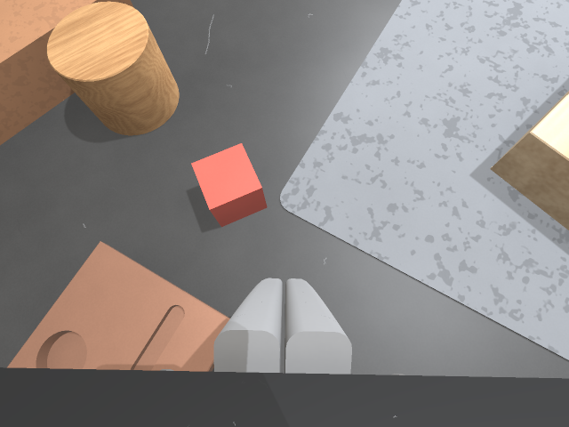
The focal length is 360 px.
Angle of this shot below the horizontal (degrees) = 70°
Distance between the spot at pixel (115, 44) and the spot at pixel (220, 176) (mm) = 78 mm
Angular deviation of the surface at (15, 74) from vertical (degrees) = 0°
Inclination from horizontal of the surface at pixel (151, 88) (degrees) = 90°
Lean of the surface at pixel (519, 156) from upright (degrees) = 0°
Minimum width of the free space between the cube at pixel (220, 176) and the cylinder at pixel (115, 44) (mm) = 46 mm
